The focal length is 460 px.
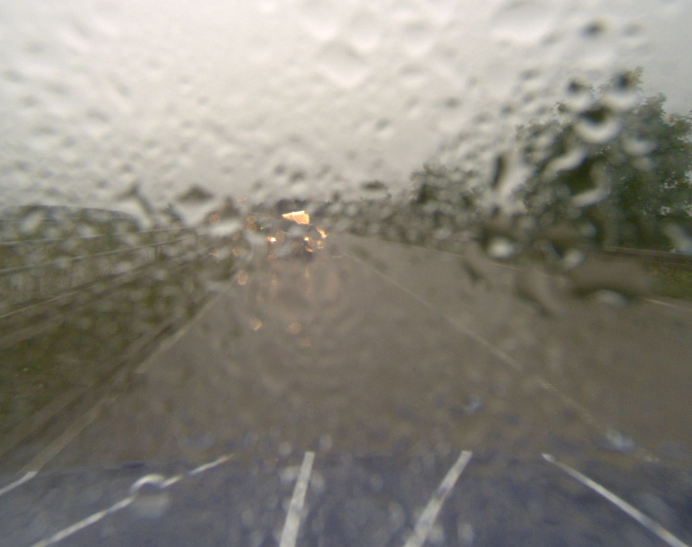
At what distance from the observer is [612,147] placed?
15.4 meters

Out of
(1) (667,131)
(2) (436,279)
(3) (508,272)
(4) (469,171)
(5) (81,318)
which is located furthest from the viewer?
(4) (469,171)

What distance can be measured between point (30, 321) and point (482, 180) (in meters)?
30.2

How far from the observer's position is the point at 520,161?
1842 centimetres

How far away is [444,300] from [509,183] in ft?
37.7

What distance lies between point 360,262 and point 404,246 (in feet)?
24.0

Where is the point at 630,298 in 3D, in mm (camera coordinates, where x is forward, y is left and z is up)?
(9090, -5177, -404)

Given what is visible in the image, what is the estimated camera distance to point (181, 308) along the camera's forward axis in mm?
7837

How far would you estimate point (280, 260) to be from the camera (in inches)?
690

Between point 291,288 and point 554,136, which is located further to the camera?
point 554,136

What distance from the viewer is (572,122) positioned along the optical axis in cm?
1564

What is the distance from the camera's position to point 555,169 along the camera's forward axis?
55.3 ft

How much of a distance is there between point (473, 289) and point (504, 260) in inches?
203

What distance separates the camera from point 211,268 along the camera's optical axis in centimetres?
1287

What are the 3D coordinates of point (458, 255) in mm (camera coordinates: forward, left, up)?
(17731, -4113, 707)

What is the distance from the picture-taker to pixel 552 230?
17.4m

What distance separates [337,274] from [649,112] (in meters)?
10.9

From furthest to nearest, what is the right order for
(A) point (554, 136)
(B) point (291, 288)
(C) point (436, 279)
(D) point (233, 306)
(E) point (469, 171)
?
(E) point (469, 171)
(A) point (554, 136)
(C) point (436, 279)
(B) point (291, 288)
(D) point (233, 306)

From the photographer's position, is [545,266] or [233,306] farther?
[545,266]

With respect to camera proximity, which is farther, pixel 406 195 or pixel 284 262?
pixel 406 195

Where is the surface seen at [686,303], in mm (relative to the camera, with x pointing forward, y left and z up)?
(8369, -5657, -460)

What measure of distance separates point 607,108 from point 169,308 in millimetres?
14648

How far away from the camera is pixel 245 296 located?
998 cm
